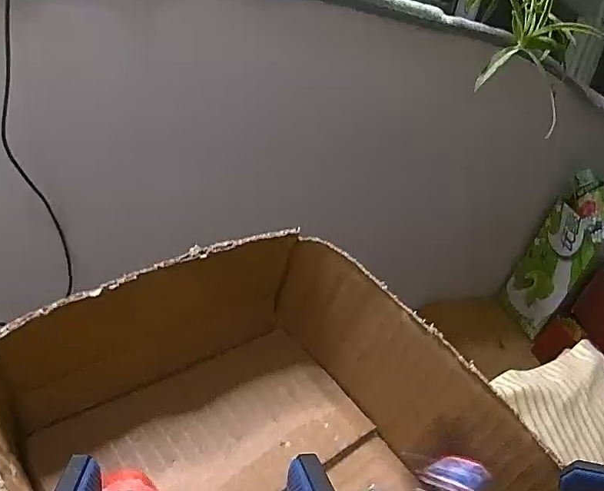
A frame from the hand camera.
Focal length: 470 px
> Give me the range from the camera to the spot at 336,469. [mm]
197 millimetres
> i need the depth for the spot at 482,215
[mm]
687 millimetres
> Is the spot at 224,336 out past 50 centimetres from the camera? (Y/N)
N
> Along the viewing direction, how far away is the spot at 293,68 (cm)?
42.0 centimetres
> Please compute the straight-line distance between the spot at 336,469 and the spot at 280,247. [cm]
10.7 centimetres
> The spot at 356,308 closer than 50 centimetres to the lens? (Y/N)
Y
